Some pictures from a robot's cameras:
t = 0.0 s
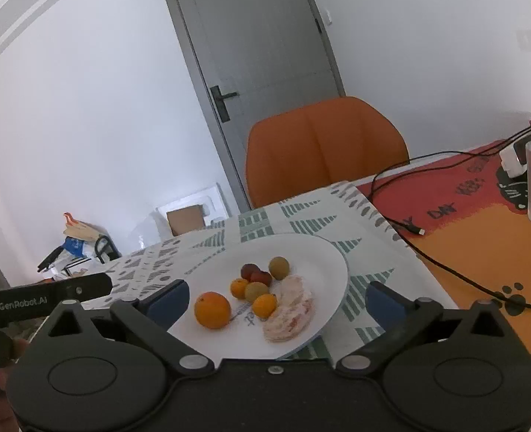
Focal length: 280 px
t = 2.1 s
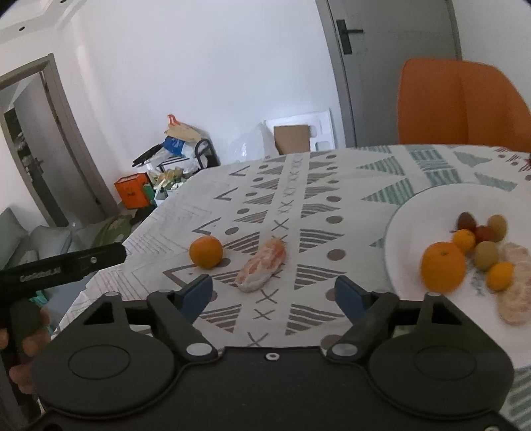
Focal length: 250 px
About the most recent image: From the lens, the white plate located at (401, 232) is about 19.6 cm away.
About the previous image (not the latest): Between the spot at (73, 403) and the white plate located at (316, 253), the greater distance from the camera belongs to the white plate located at (316, 253).
